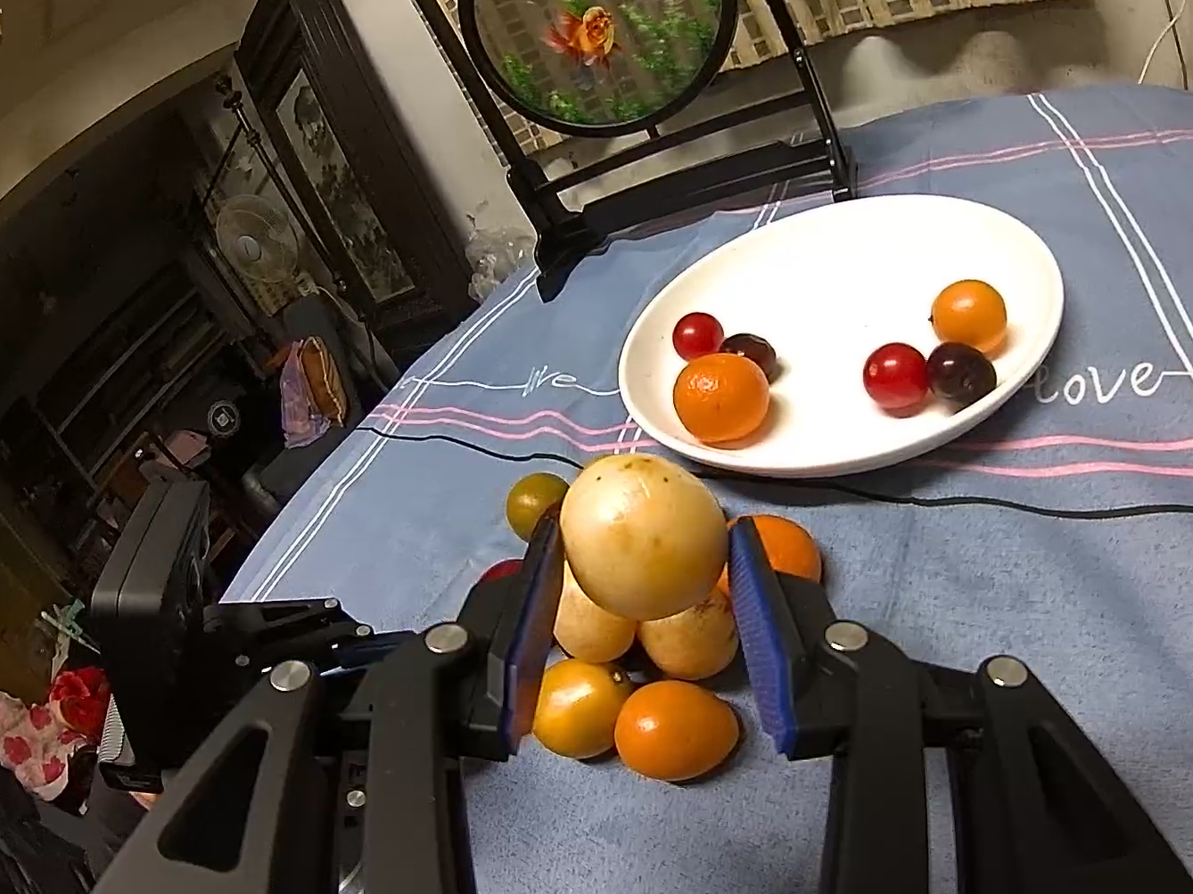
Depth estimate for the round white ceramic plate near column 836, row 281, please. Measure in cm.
Around 34.4 centimeters.

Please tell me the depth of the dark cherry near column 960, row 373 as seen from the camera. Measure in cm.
Roughly 20.0 centimeters.

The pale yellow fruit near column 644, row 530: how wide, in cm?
Roughly 3.4 centimeters.

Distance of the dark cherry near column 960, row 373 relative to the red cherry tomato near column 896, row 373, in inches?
Just about 1.2 inches.

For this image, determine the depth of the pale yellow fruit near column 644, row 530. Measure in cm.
10.6 centimeters or so.

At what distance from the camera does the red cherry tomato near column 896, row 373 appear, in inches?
It's 8.7 inches away.

